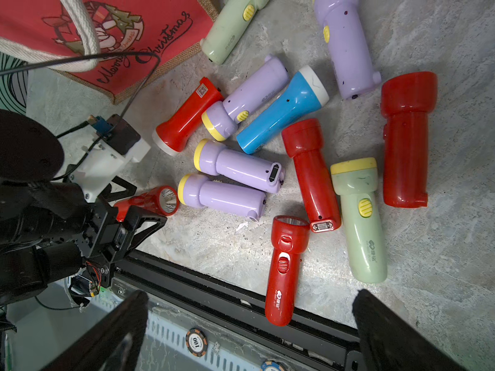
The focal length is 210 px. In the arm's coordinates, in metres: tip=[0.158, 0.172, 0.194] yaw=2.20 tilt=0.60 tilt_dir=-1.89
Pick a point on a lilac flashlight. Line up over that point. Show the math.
Lilac flashlight: at (254, 172)
Where the gripper would land: (297, 233)
Offset right in the image ≈ -0.054 m
Offset up in the image ≈ 0.067 m
Image right, in the arm's axes = (cos(yaw), sin(yaw)) = (cos(2.20), sin(2.20)) = (-0.589, 0.808)
Image up, in the arm's axes = (-sin(yaw), cos(yaw)) = (-0.808, -0.589)
Move = offset right × image right + offset up × image up = -0.054 × (-0.589, 0.808) + 0.067 × (-0.808, -0.589) = (-0.022, -0.083) m
New position = tip + move = (0.158, 0.172) + (-0.022, -0.083) = (0.136, 0.089) m
Distance to move = √((-0.022)² + (-0.083)²) = 0.086 m
Lined up to begin with (within 0.02 m)? 0.086 ≥ 0.02, so no
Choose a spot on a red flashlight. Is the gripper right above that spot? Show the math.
Red flashlight: at (409, 93)
Where the gripper would land: (297, 233)
Offset right in the image ≈ 0.104 m
Offset up in the image ≈ 0.133 m
Image right, in the arm's axes = (cos(yaw), sin(yaw)) = (cos(2.20), sin(2.20)) = (-0.589, 0.808)
Image up, in the arm's axes = (-sin(yaw), cos(yaw)) = (-0.808, -0.589)
Move = offset right × image right + offset up × image up = 0.104 × (-0.589, 0.808) + 0.133 × (-0.808, -0.589) = (-0.169, 0.006) m
New position = tip + move = (0.158, 0.172) + (-0.169, 0.006) = (-0.011, 0.178) m
Distance to move = √((-0.169)² + 0.006²) = 0.169 m
Lined up (within 0.02 m)? 0.169 ≥ 0.02, so no
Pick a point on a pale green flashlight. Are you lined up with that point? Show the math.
Pale green flashlight: at (353, 174)
Where the gripper would land: (297, 233)
Offset right in the image ≈ 0.056 m
Offset up in the image ≈ 0.062 m
Image right, in the arm's axes = (cos(yaw), sin(yaw)) = (cos(2.20), sin(2.20)) = (-0.589, 0.808)
Image up, in the arm's axes = (-sin(yaw), cos(yaw)) = (-0.808, -0.589)
Move = offset right × image right + offset up × image up = 0.056 × (-0.589, 0.808) + 0.062 × (-0.808, -0.589) = (-0.083, 0.009) m
New position = tip + move = (0.158, 0.172) + (-0.083, 0.009) = (0.075, 0.181) m
Distance to move = √((-0.083)² + 0.009²) = 0.083 m
Lined up (within 0.02 m)? 0.083 ≥ 0.02, so no
